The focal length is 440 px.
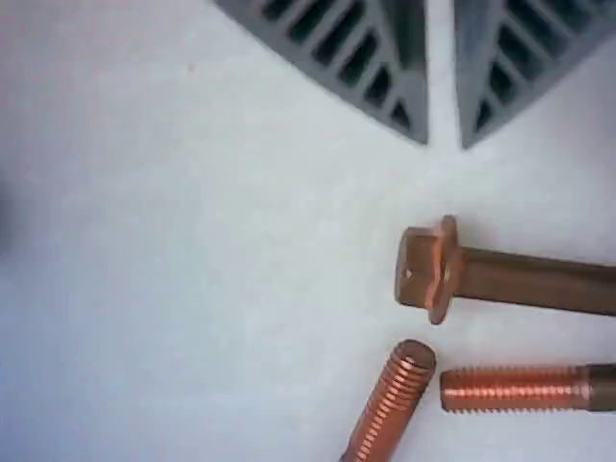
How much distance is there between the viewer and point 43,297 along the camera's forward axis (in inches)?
6.84

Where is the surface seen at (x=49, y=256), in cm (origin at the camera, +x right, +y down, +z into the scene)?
(-10.1, 1.3, 17.8)

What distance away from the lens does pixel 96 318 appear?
0.173m

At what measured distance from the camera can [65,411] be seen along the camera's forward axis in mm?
162

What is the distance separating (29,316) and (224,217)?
0.085 meters

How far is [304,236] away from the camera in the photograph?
18.7 cm

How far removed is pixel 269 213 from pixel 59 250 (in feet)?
0.286

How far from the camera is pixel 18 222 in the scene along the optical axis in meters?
0.181

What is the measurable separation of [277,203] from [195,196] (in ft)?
0.116

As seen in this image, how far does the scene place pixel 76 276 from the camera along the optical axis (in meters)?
0.177

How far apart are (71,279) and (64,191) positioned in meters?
0.038

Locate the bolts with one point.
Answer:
[519, 279]

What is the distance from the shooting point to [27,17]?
0.214 meters

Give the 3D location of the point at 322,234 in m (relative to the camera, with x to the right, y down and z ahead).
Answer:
(0.011, 0.004, 0.187)

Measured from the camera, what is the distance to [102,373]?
0.548 ft
